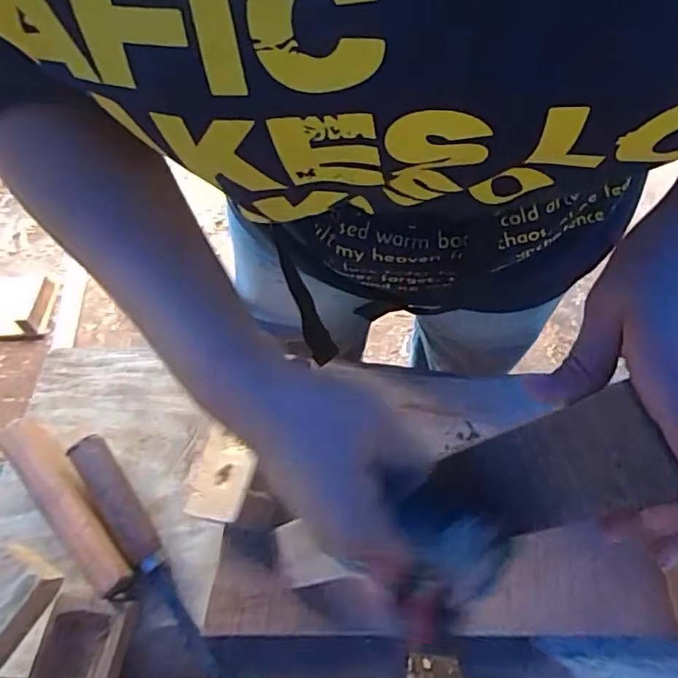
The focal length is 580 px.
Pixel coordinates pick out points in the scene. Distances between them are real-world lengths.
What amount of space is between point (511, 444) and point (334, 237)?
0.548ft

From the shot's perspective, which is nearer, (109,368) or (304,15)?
(304,15)

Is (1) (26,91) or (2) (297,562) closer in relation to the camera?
(1) (26,91)

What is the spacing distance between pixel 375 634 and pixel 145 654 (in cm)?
19.6

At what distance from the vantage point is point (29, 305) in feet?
4.807

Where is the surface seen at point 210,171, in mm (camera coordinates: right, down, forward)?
(-46, -63, 206)

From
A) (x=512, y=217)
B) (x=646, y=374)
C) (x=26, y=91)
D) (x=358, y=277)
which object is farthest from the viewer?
(x=358, y=277)

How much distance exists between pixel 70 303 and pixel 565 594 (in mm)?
1275

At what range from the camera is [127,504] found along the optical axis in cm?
59.7

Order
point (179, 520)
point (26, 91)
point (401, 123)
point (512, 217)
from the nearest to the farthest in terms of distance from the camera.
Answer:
point (401, 123), point (26, 91), point (512, 217), point (179, 520)

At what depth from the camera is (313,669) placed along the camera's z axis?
57.7 cm

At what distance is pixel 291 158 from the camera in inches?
7.59

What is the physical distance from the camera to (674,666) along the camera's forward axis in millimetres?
526

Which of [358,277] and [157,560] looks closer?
[358,277]

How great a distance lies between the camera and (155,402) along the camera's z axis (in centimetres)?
64.7

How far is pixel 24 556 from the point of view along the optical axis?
53.5cm

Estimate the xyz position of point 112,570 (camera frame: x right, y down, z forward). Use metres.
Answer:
(-0.185, 0.182, 0.557)

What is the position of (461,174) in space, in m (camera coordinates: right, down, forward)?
(0.047, -0.064, 0.208)

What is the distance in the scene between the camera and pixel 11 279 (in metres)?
1.515

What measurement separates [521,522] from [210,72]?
24.5cm

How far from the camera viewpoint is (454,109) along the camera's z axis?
0.165 metres

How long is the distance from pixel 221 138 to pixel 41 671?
531mm

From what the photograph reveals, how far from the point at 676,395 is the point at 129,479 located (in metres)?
0.527
